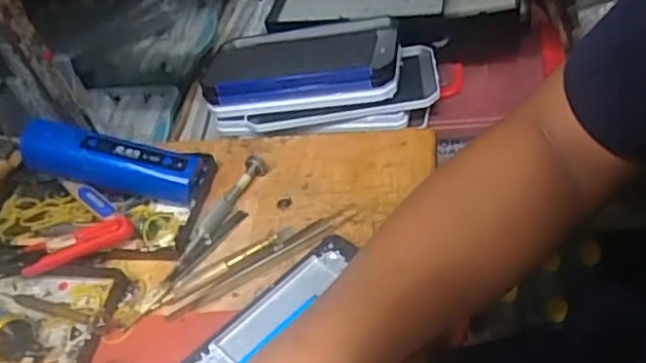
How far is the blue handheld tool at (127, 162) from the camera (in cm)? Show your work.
Opposite edges: (18, 142), (209, 185)
Physical size across the line of sight ≈ 15.5 cm
Size in pixels = √((209 - 18)² + (185 - 142)²) = 196 px
Focal length ≈ 630 px
Depth = focal length · physical size / size in pixels = 630 · 15.5 / 196 = 49.8 cm
